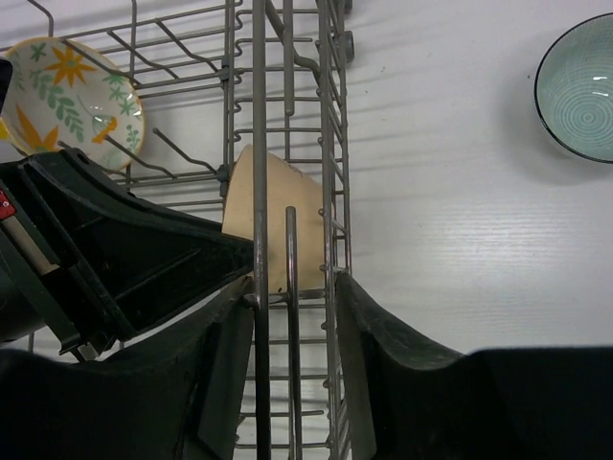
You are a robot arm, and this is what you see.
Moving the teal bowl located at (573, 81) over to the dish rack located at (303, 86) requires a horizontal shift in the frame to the left.
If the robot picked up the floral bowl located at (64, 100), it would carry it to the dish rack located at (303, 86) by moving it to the right in the frame.
